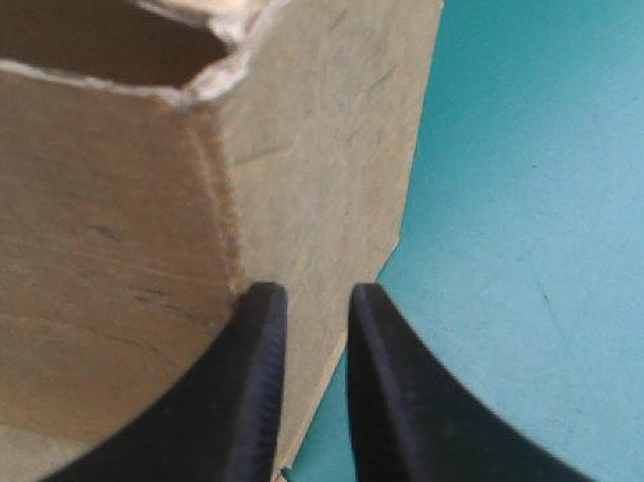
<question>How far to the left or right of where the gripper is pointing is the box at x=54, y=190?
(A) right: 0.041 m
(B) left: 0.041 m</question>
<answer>(B) left: 0.041 m</answer>
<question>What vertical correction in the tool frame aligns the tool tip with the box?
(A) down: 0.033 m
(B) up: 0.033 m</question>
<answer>(B) up: 0.033 m</answer>
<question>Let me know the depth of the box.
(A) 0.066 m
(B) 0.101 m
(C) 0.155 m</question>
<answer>(B) 0.101 m</answer>
